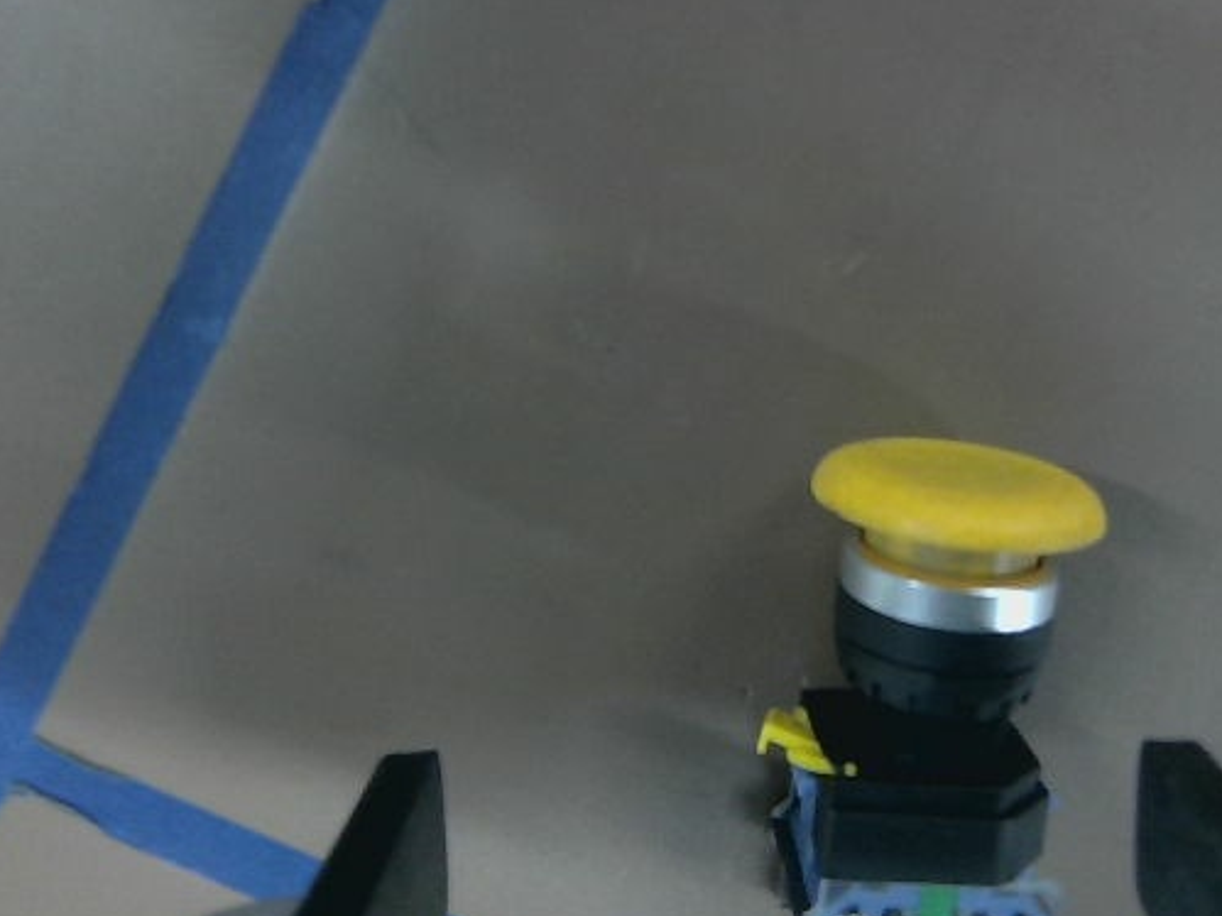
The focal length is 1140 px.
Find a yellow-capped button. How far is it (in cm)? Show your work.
Location: (922, 495)
Edge pixels: (819, 499), (1100, 499)
Apparent size = 1100 - 819 = 281 px
True size: about 3.6 cm
Depth = focal length * true size / apparent size = 1140 * 3.6 / 281 = 14.6 cm
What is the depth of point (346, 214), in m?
0.164
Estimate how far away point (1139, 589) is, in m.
0.179
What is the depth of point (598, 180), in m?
0.167
